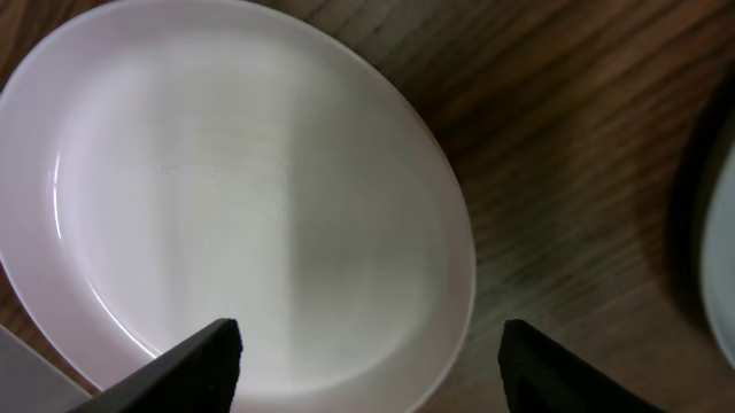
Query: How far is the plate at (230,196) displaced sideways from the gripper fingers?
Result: From here, 5.3 centimetres left.
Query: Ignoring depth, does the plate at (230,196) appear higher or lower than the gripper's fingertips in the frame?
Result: In the frame, the plate at (230,196) appears higher than the gripper's fingertips.
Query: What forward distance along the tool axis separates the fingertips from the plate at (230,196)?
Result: 6.4 centimetres in the pointing direction.
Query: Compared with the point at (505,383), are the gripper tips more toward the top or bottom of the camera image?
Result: The gripper tips are closer to the top edge than the point at (505,383).
